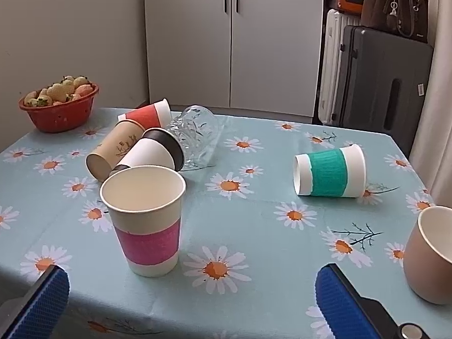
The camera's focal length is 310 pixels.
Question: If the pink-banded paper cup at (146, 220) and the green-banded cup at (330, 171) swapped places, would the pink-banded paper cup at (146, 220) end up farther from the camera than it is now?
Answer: yes

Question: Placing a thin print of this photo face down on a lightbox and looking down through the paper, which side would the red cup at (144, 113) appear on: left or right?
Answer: right

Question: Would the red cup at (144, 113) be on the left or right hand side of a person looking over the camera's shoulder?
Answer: left

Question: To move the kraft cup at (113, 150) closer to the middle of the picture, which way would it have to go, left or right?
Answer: right

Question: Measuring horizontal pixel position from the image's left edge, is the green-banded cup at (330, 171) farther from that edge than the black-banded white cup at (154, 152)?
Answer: yes

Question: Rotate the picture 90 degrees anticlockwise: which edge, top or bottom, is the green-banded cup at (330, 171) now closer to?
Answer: top

